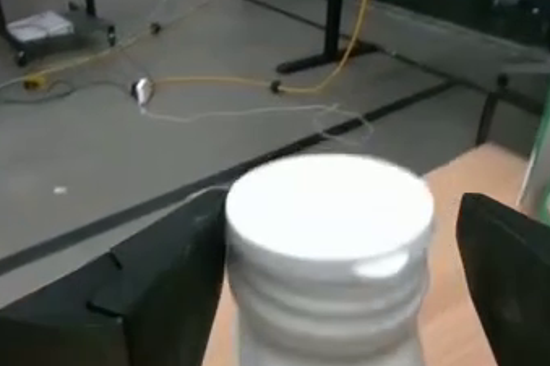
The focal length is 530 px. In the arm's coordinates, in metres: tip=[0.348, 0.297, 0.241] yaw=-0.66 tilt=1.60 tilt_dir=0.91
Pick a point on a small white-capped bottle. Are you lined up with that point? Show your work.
Small white-capped bottle: pixel (326, 255)
Going straight down, the gripper lands at: (346, 218)
Offset right in the picture ≈ -0.006 m
Offset up in the picture ≈ -0.023 m
Picture right, in the arm's axes = (cos(yaw), sin(yaw)) = (cos(-0.66), sin(-0.66)) = (0.790, -0.613)
Picture up, in the arm's axes = (-sin(yaw), cos(yaw)) = (0.613, 0.790)
Move = offset right * picture right + offset up * picture up = -0.006 * (0.790, -0.613) + (-0.023) * (0.613, 0.790) = (-0.019, -0.014) m
Goal = tip + move = (0.348, 0.297) + (-0.019, -0.014) = (0.329, 0.283) m
Length of the move = sqrt((-0.019)^2 + (-0.014)^2) = 0.024 m
Lined up (within 0.02 m)? 0.024 >= 0.02, so no
